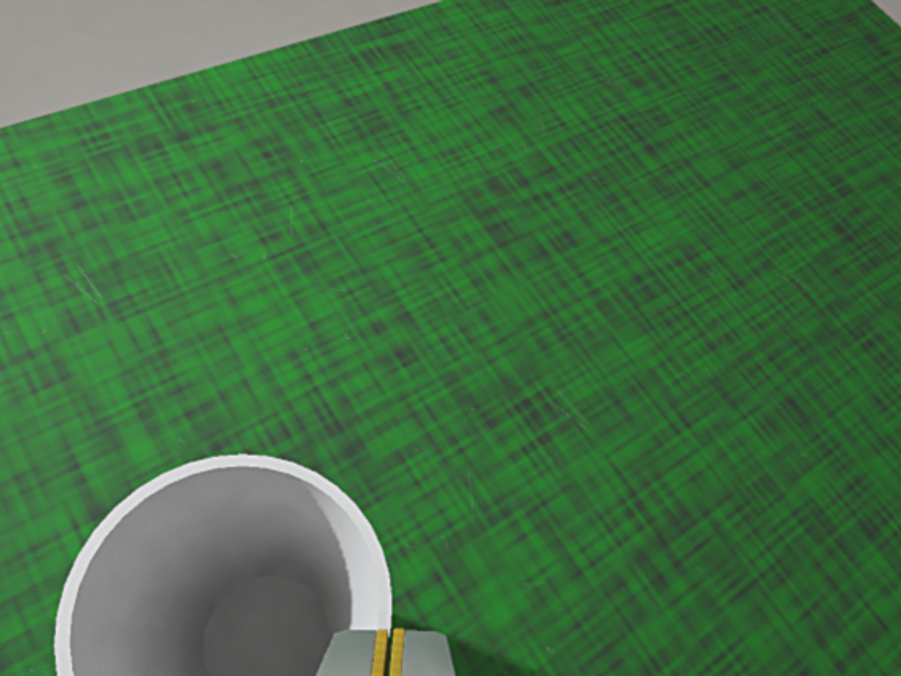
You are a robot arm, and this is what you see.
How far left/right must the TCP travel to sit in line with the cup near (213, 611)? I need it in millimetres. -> Left 79 mm.
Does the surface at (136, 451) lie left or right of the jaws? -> Left.
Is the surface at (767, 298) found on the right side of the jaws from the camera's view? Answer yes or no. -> Yes.
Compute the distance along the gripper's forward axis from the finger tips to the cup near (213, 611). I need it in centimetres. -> 13.4 cm.
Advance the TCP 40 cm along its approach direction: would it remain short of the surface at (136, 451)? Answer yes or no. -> No.
